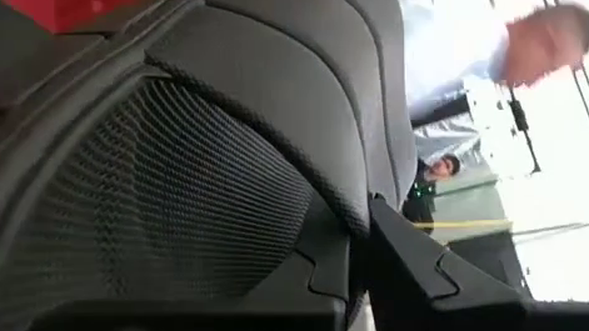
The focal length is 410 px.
Q1. Give me the direct distance from the sole located at (295,83) to the point at (404,275). [centimeters]
A1. 4.8 cm.

Q2. From where this photo was taken, how far away is the sole located at (295,83) in centimeters?
A2. 9.1 cm.

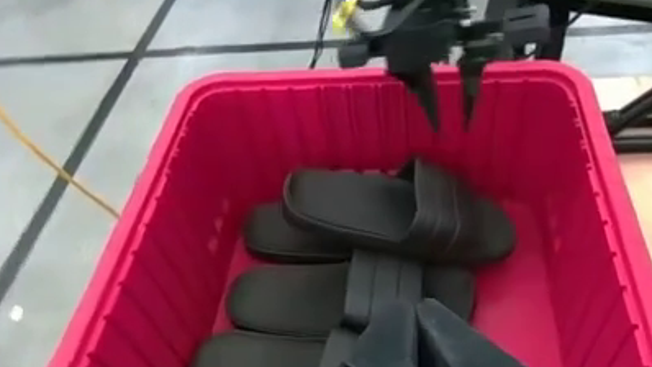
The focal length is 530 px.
Q3. Give me the direct distance from the point at (377,69) to the topmost slide located at (398,215). [centimeters]
A3. 16.2 cm.

Q4. From where this photo was taken, how far away is the point at (236,0) in centimeters?
A4. 317.5 cm.

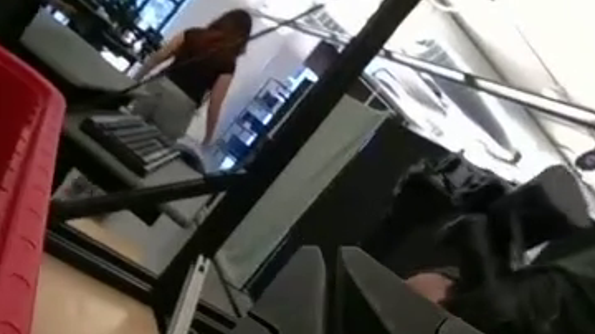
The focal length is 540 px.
Q5. Give me the direct distance from the point at (121,318) to the point at (63,219). [centimeters]
A5. 16.0 cm.

Q6. From where this photo was taken, how far away is the point at (415,329) in centimeters?
A6. 7.1 cm.

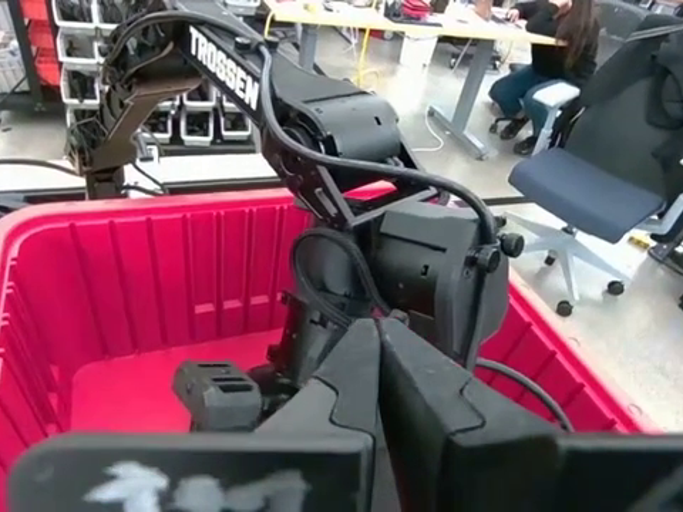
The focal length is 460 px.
Q7. Give me the direct distance from the point at (195,384) to the office chair located at (612,171). [centimeters]
A7. 221.5 cm.

Q8. From where this photo was taken, how far away is the office chair located at (612,171) in centimeters?
A8. 201.8 cm.

